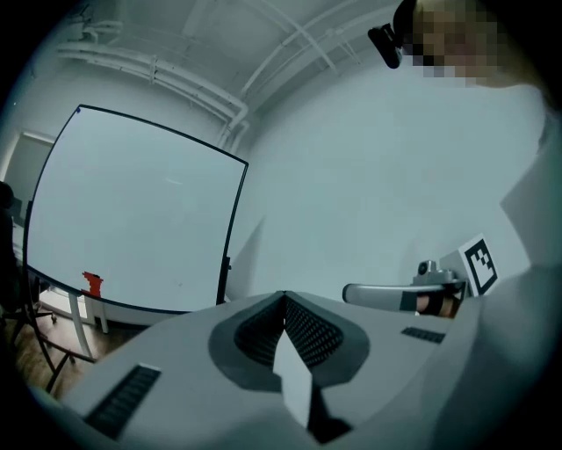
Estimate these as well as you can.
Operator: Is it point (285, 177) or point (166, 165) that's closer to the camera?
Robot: Point (166, 165)
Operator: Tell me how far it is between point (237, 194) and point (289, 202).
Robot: About 38.5 cm
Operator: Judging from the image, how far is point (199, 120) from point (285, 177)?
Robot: About 146.3 cm
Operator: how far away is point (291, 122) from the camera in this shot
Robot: About 121.5 cm
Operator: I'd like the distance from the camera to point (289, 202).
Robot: About 95.1 cm
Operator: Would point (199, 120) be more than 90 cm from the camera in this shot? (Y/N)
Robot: Y
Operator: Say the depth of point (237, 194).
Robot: About 71.3 cm
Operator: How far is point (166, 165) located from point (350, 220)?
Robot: About 93.4 cm
